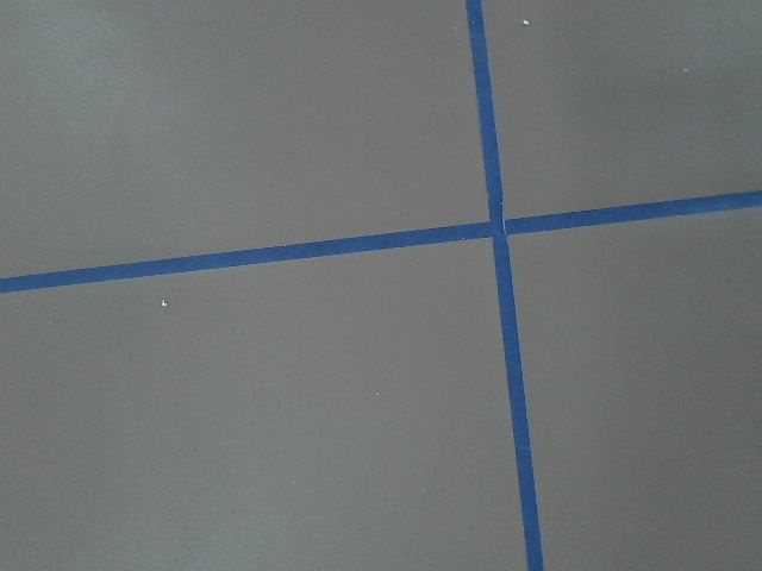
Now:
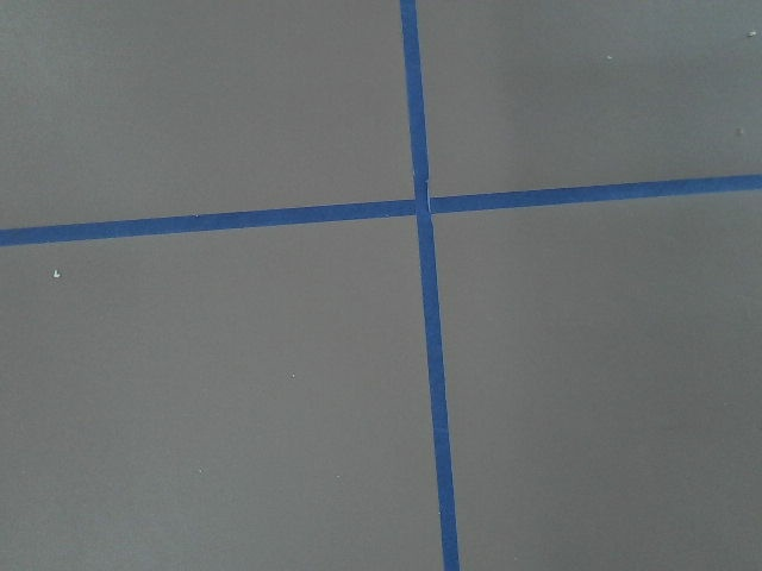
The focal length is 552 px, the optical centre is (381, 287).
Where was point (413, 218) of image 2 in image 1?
[489, 239]
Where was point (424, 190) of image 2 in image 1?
[499, 213]
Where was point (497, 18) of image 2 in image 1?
[567, 40]
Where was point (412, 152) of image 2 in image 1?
[486, 176]
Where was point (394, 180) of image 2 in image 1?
[469, 204]
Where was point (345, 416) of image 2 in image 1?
[428, 433]
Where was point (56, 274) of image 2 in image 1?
[164, 303]
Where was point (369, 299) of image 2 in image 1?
[448, 319]
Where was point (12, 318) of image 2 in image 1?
[126, 343]
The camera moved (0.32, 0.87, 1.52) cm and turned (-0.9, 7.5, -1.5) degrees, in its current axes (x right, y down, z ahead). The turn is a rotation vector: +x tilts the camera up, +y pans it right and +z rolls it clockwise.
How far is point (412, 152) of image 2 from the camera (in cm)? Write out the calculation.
Match in image 1: (486, 176)
Lens distortion: small
Without the rotation = (486, 176) rotated by (0.9, -7.5, 1.5) degrees = (416, 171)
Disparity in y = 171 - 152 = 19 px
Pixels from centre = 171 - 287 = -116 px
Depth = (focal length * move down - pixels from centre * move ahead) / disparity = (552 * 0.87 - (-116) * 1.52) / 19 = (480.24 - (-176.32)) / 19 = 656.56 / 19 = 34.6 cm
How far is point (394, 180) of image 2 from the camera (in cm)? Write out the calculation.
Match in image 1: (469, 204)
Lens distortion: small
Without the rotation = (469, 204) rotated by (0.9, -7.5, 1.5) degrees = (398, 198)
Disparity in y = 198 - 180 = 18 px
Pixels from centre = 198 - 287 = -89 px
Depth = (focal length * move down - pixels from centre * move ahead) / disparity = (552 * 0.87 - (-89) * 1.52) / 18 = (480.24 - (-135.28)) / 18 = 615.52 / 18 = 34.2 cm
